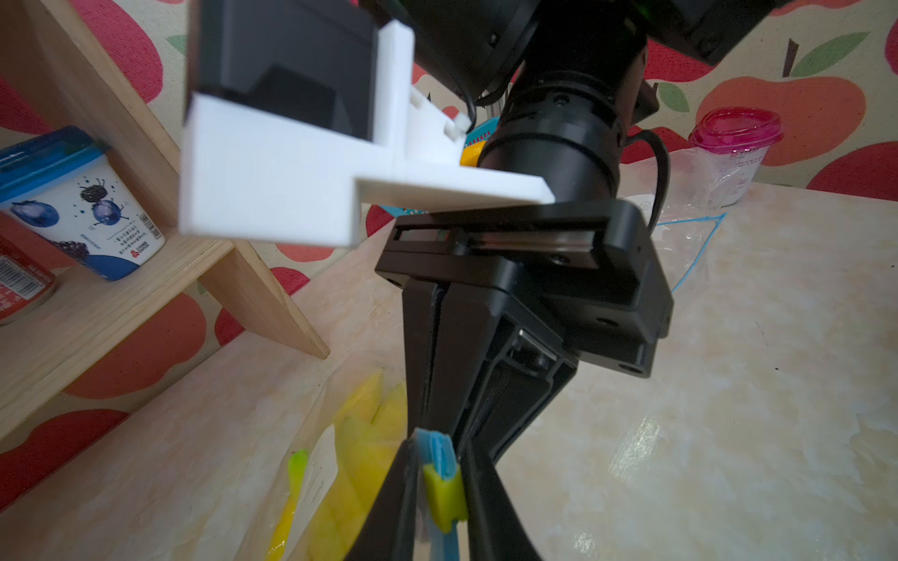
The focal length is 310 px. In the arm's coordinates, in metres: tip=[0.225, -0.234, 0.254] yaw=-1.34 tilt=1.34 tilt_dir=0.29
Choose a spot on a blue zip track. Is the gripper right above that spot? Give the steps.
Blue zip track: pixel (440, 444)
Spot straight below the gripper: below the image
Error right in the image ≈ 0.005 m
Error up in the image ≈ -0.006 m, ignoring height (the point only appears above the landing spot because of the viewpoint)
Image right, in the arm's axes = (cos(yaw), sin(yaw)) = (cos(-1.34), sin(-1.34)) = (0.229, -0.973)
Image up, in the arm's axes = (-sin(yaw), cos(yaw)) = (0.973, 0.229)
Move = error right × image right + error up × image up = 0.005 × (0.229, -0.973) + (-0.006) × (0.973, 0.229) = (-0.005, -0.006) m
New position = tip + move = (0.225, -0.234) + (-0.005, -0.006) = (0.220, -0.240) m
Length of the move = √((-0.005)² + (-0.006)²) = 0.008 m
Lined up (within 0.02 m)? 0.008 < 0.02, so yes
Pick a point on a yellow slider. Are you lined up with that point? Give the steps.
Yellow slider: pixel (444, 503)
Spot straight below the gripper: below the image
Error right in the image ≈ 0.004 m
Error up in the image ≈ -0.017 m, ignoring height (the point only appears above the landing spot because of the viewpoint)
Image right, in the arm's axes = (cos(yaw), sin(yaw)) = (cos(-1.34), sin(-1.34)) = (0.229, -0.973)
Image up, in the arm's axes = (-sin(yaw), cos(yaw)) = (0.973, 0.229)
Move = error right × image right + error up × image up = 0.004 × (0.229, -0.973) + (-0.017) × (0.973, 0.229) = (-0.016, -0.008) m
New position = tip + move = (0.225, -0.234) + (-0.016, -0.008) = (0.209, -0.242) m
Length of the move = √((-0.016)² + (-0.008)²) = 0.018 m
Lined up (within 0.02 m)? 0.018 < 0.02, so yes
